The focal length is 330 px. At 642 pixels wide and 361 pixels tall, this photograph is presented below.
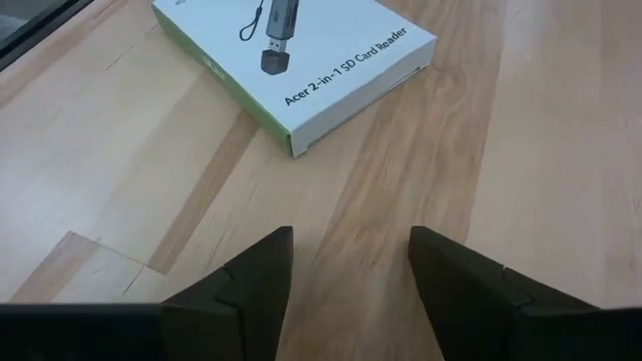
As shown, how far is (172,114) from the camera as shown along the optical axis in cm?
13.9

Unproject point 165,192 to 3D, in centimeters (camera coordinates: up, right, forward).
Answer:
(-0.4, -5.9, 12.1)

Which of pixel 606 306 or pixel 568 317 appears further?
pixel 606 306

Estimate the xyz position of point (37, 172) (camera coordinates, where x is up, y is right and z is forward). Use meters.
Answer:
(0.003, -0.111, 0.126)

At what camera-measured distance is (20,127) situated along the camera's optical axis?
137mm

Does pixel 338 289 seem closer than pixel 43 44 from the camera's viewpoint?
Yes

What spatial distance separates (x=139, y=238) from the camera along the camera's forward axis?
11.3 centimetres

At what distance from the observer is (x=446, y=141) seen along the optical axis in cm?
12.9

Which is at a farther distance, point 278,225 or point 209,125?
point 209,125

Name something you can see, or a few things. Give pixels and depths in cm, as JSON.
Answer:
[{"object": "white card-reader box", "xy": [292, 58], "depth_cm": 13.4}]

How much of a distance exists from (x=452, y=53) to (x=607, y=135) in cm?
7.0

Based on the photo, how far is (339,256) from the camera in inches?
4.29

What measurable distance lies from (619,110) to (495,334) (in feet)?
0.411

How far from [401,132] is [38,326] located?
0.395 feet

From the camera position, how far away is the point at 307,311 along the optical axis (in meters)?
0.101

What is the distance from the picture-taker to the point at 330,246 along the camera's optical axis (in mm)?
111

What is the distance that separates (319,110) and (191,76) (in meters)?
0.070

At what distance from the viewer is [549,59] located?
148mm
